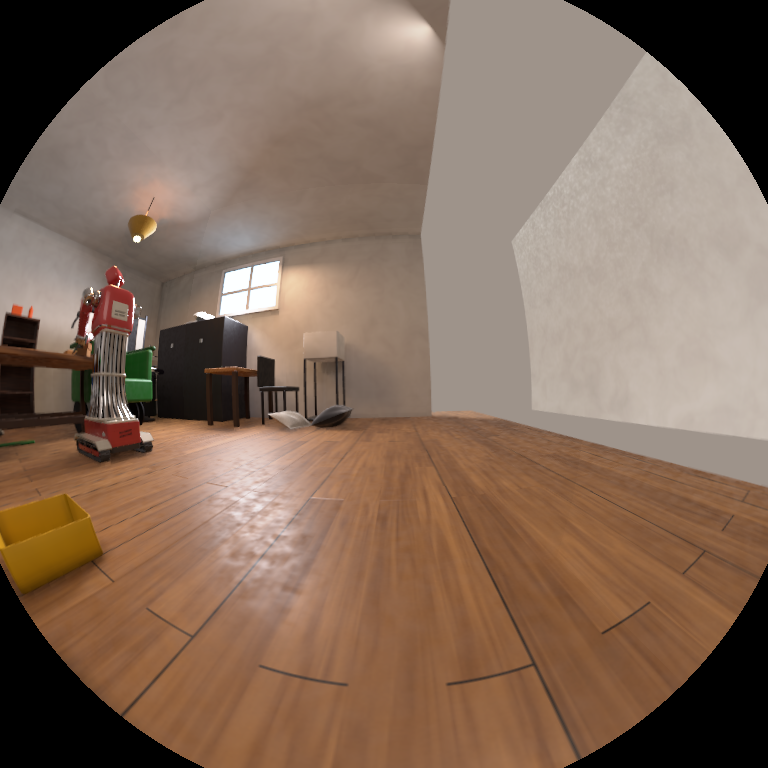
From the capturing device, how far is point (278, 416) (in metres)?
2.581

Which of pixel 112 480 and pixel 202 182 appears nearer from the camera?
pixel 112 480

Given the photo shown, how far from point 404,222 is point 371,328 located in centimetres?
181.0

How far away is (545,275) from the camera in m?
3.005

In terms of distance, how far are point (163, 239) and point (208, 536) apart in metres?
4.857

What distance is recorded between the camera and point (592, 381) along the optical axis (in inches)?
88.43

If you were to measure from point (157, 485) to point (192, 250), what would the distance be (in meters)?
4.601

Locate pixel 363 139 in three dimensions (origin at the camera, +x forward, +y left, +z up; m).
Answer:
(1.806, 0.216, 2.572)

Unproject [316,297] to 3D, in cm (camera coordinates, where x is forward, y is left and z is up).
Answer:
(386.3, 108.8, 139.5)

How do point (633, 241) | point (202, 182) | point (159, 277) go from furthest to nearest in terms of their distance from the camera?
1. point (159, 277)
2. point (202, 182)
3. point (633, 241)

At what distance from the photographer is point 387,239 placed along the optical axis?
3836 millimetres

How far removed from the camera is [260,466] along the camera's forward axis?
1224mm

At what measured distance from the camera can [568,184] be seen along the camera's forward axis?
1.883 meters

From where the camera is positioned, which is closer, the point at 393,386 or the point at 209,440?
the point at 209,440

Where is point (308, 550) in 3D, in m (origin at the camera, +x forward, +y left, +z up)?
(0.524, 0.188, -0.415)

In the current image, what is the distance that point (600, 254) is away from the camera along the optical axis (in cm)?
179.1

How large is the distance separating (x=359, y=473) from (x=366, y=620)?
2.871 ft

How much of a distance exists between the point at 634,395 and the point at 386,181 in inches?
144.31

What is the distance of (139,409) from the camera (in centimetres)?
216.6

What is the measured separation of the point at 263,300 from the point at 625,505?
479.0 cm

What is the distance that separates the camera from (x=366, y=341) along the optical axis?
3.805 metres

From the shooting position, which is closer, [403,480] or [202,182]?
[403,480]

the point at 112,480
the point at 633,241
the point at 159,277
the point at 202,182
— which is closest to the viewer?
the point at 112,480
